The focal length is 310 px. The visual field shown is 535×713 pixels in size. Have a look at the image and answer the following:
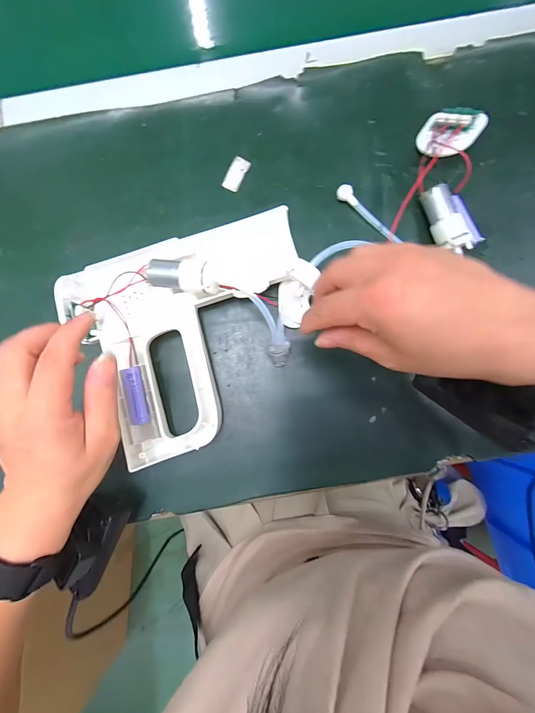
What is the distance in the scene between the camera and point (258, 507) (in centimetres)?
39.0

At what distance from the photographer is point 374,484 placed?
15.14 inches

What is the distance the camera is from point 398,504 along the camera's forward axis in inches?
14.98

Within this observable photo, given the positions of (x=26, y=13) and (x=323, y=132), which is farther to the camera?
(x=26, y=13)

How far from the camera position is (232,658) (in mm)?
168

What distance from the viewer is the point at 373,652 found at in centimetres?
15.7

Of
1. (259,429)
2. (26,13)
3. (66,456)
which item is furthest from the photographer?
(26,13)

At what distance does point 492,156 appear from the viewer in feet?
1.02

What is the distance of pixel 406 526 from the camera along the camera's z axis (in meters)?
0.36

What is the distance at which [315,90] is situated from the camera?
31.2 centimetres

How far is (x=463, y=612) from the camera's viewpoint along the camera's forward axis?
16.0cm

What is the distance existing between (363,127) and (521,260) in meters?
0.20

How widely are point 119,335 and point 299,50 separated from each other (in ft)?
1.14

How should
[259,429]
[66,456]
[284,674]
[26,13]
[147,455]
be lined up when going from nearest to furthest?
[284,674] → [66,456] → [147,455] → [259,429] → [26,13]

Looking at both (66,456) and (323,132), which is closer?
(66,456)

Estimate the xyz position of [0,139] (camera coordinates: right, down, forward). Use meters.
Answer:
(-0.272, -0.221, 0.318)

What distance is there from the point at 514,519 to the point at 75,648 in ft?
2.97

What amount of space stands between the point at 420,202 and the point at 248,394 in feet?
0.81

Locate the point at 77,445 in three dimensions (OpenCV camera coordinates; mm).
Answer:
(-112, 53, 185)

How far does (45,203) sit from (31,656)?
775 millimetres

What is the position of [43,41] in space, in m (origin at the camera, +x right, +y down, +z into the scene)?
(-0.396, -0.555, 0.549)

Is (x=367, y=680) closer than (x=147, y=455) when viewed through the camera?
Yes

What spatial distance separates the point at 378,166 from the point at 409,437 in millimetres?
264
